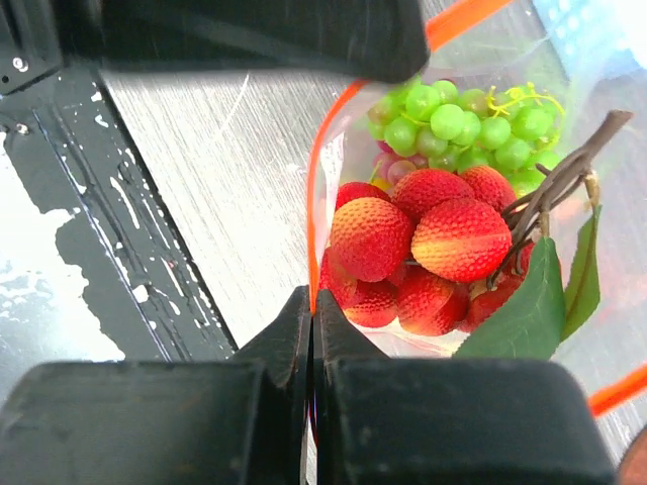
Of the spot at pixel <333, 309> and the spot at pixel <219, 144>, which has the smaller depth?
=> The spot at pixel <333, 309> is nearer.
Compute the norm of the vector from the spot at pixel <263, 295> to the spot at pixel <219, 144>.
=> Approximately 0.138 m.
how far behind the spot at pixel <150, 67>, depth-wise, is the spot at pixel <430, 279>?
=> 0.105 m.
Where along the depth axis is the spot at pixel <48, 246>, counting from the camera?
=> 0.359 m from the camera.
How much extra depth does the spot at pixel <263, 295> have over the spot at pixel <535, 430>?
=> It's 0.329 m deeper.
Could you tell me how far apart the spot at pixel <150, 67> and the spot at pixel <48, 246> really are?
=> It comes to 0.358 m.
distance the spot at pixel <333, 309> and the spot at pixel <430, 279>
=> Approximately 0.078 m.
